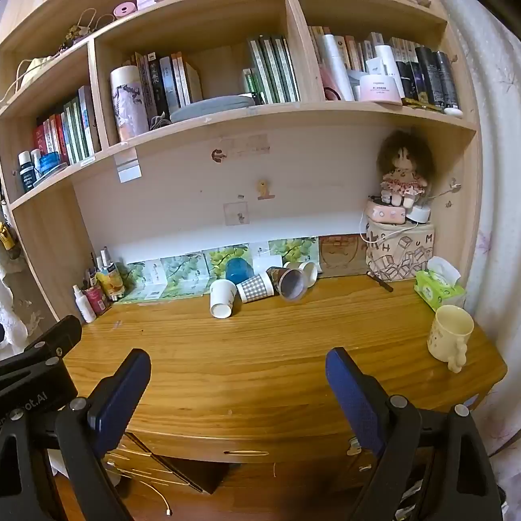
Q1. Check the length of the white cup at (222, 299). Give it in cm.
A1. 10.2

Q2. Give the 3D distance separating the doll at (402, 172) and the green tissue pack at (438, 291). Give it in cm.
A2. 32.0

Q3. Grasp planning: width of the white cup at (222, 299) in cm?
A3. 6.1

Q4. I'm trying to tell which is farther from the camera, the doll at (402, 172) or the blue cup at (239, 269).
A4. blue cup

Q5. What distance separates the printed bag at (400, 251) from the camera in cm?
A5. 55.9

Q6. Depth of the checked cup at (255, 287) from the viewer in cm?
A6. 62.4

